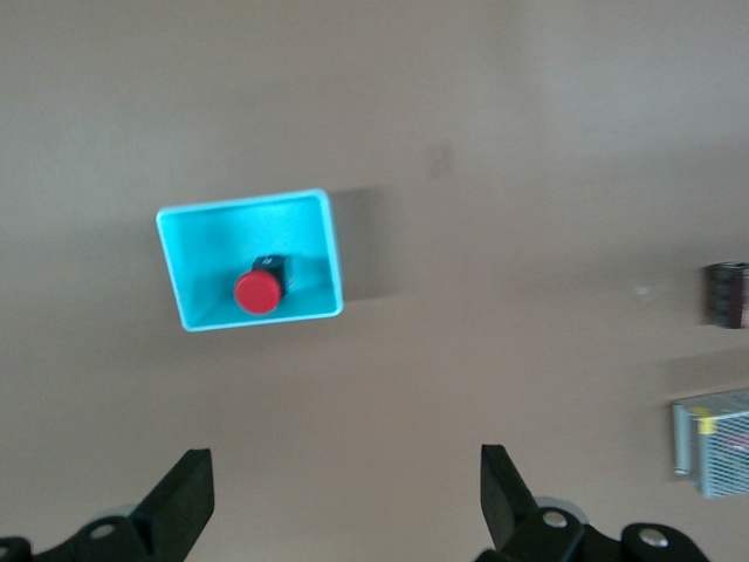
> Distance from the jaw tips to the box at pixel (193,252) along the approach axis? A rough figure will do.
266mm.
> lateral offset of the box at pixel (193,252) from the gripper fingers? A rough figure will do.
Left by 163mm.
> from the fingertips, is the button at pixel (258,292) under 100mm away
Write 1 for yes and 0 for no.
0
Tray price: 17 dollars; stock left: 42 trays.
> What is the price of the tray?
The tray costs 17 dollars.
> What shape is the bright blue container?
It is roughly rectangular.
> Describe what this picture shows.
A robot gripper's two black fingers are seen over a plain greyish-beige surface with a blue tray holding a black object with a red top, and two other objects partly in view at the right edge.
> In the robot's wrist image, does the tool tip move up or down to aim at the box at pixel (193,252)?
Up.
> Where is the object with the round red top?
In the blue tray
